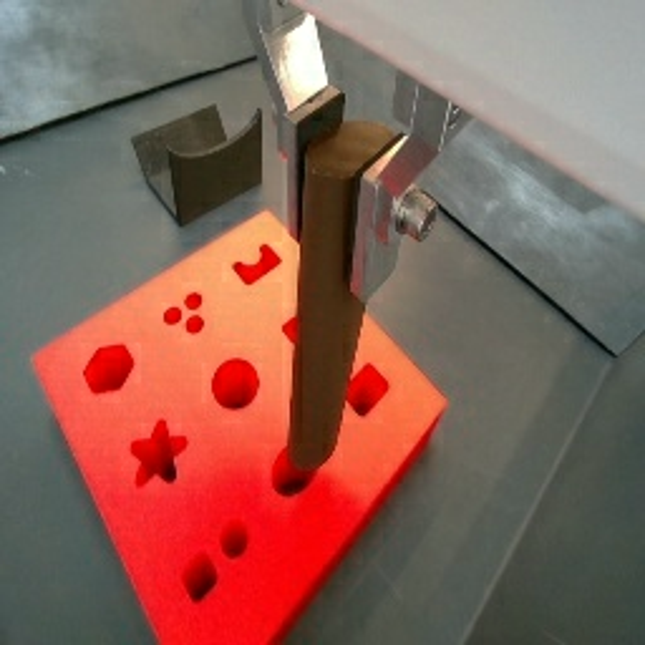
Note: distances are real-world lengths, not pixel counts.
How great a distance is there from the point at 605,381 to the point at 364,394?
26.1 cm

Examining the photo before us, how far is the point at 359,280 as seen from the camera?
131mm

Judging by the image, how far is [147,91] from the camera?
594 millimetres

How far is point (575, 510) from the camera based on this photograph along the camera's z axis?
28.4 cm

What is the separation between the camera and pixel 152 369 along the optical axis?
0.300 m

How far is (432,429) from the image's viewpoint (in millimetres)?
323

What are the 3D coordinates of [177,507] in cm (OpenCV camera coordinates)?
(-8.8, 8.8, 25.1)

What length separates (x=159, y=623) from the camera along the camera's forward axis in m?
0.219

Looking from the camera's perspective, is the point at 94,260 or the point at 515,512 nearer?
the point at 515,512

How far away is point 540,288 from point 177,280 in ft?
1.315

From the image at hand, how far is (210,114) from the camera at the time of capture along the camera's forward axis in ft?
1.715

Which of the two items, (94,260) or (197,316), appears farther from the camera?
(94,260)

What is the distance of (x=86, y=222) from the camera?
44.3cm

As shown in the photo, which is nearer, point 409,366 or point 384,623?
point 384,623

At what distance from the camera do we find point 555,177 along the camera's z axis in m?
0.461

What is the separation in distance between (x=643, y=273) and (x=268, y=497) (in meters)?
0.429

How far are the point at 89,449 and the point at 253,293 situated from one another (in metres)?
0.154

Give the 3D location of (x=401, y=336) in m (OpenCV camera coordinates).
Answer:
(0.090, 0.009, 0.408)

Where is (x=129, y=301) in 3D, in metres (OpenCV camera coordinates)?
(-0.156, -0.015, 0.330)

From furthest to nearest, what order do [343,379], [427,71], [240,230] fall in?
[240,230] → [343,379] → [427,71]

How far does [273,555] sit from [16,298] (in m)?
0.324

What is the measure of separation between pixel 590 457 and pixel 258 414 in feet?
0.880

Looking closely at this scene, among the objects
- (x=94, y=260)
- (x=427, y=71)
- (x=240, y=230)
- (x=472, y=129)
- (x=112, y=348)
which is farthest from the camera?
(x=472, y=129)
